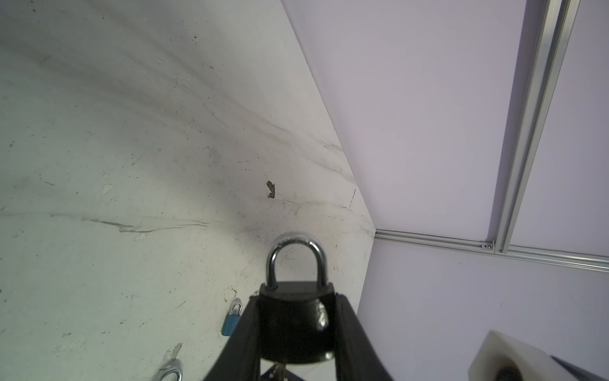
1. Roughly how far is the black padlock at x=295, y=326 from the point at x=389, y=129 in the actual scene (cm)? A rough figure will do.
Somewhere around 55 cm.
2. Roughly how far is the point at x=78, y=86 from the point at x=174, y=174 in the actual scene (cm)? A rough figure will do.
Somewhere around 11 cm.
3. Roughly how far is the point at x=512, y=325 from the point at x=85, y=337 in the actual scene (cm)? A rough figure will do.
Somewhere around 92 cm.
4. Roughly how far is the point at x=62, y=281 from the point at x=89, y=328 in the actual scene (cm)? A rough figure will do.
Somewhere around 5 cm.
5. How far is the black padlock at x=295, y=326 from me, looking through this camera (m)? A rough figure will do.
Roughly 0.08 m from the viewpoint.
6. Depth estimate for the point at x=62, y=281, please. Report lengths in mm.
The depth is 185 mm.
